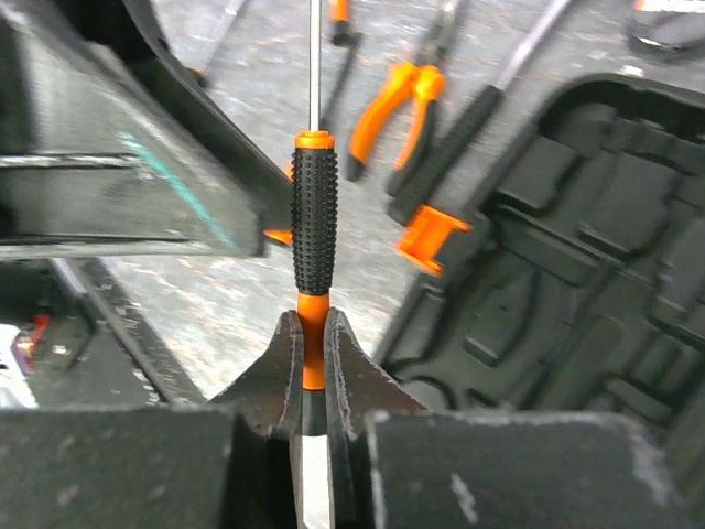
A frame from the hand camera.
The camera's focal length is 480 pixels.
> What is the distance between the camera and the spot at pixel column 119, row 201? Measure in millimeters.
Estimated at 120 mm.
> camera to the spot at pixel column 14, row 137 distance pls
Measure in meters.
0.119 m or so.
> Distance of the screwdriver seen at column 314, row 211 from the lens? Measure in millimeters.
Somewhere near 128 mm.
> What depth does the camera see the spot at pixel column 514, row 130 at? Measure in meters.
Roughly 0.315 m from the viewpoint.
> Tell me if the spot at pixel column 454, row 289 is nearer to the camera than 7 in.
no
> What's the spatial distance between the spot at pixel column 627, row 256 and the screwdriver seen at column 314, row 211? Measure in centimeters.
About 19.5 cm.
